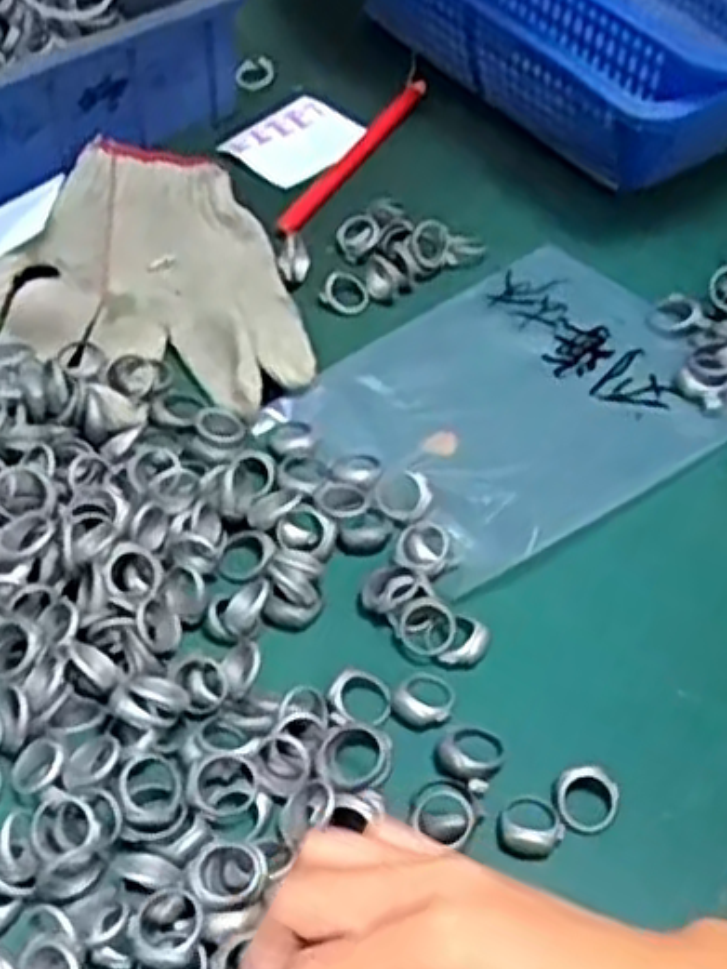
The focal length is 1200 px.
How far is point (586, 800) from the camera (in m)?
0.409
